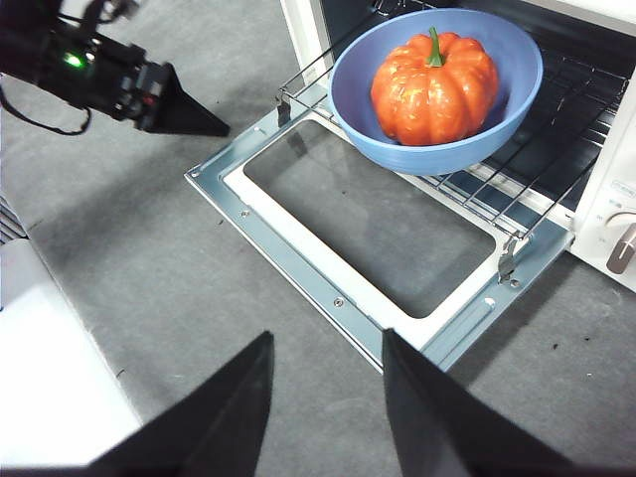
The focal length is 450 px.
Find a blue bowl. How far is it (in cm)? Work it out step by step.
Pixel: (515, 55)
Edges: (347, 134), (532, 41)
Apparent span = sqrt((532 - 347)**2 + (134 - 41)**2) = 207 px
Physical span ~ 12.5 cm
Depth = focal length * physical span / apparent span = 450 * 12.5 / 207 = 27.2 cm
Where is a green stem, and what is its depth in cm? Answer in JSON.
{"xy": [435, 60], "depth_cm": 28.7}
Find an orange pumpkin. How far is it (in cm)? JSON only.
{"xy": [433, 88], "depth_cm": 28.1}
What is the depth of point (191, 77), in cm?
57.9
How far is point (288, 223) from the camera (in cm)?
37.1
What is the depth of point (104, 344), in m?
0.385
